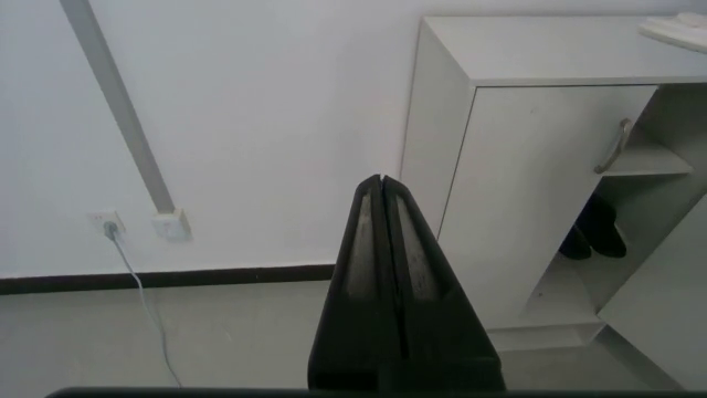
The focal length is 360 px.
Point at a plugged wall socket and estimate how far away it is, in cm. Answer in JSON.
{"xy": [170, 224], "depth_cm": 93.5}
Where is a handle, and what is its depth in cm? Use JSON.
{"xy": [626, 125], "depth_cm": 50.4}
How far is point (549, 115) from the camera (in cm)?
47.8
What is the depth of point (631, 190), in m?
0.846
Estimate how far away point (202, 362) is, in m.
0.991
